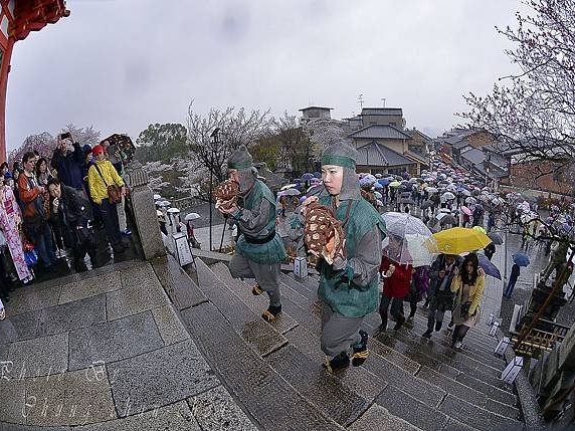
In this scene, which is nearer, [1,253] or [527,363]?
[1,253]

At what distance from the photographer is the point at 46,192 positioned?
457cm

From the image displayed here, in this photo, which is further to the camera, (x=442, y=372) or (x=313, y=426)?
(x=442, y=372)

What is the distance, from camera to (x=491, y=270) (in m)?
6.70

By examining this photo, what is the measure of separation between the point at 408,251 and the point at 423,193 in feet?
59.6

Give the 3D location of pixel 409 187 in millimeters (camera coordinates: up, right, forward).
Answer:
(1716, 7416, 21374)

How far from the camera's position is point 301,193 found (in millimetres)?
14382

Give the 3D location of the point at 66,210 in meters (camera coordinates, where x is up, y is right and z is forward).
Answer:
(0.07, -2.99, 4.77)

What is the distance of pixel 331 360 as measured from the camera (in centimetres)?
328

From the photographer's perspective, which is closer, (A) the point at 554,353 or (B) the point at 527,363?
(A) the point at 554,353

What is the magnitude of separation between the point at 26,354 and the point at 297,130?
2345 centimetres

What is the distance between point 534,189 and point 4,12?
6.57m

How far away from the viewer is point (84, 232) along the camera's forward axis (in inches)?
193

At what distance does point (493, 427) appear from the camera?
3002mm

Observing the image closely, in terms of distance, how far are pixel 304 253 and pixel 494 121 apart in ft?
12.6

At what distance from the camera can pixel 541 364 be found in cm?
446

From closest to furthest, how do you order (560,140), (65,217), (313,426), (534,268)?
(313,426)
(560,140)
(65,217)
(534,268)

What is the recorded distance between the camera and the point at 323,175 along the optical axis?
278 centimetres

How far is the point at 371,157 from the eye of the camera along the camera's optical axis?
18.8 meters

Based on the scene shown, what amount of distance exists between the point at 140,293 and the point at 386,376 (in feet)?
9.45

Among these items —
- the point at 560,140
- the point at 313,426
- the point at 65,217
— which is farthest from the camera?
the point at 65,217

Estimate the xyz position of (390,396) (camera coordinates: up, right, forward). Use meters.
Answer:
(-1.58, 0.90, 3.07)

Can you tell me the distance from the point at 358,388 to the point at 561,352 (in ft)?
7.24
